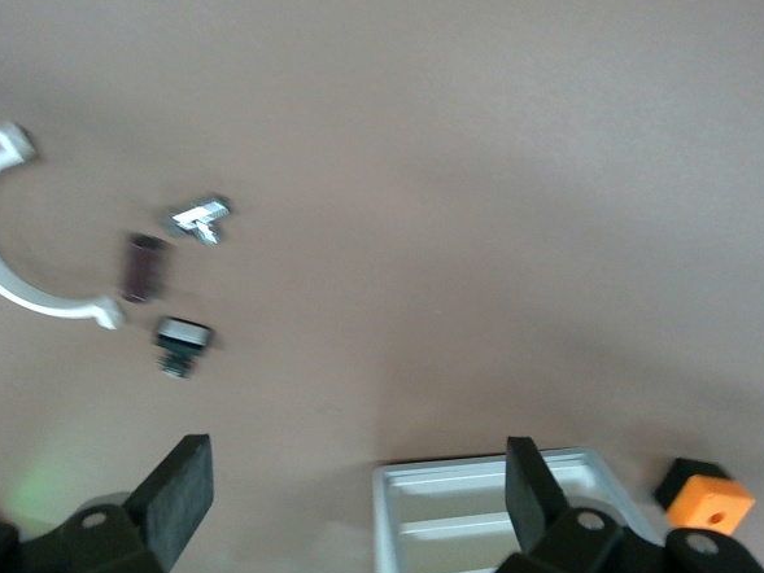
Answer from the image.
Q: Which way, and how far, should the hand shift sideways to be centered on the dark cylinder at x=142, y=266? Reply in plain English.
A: 226 millimeters to the left or so.
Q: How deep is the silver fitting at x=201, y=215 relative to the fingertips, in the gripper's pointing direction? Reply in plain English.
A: Around 310 millimeters forward.
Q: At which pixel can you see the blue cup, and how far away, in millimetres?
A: I don't see any blue cup in this image.
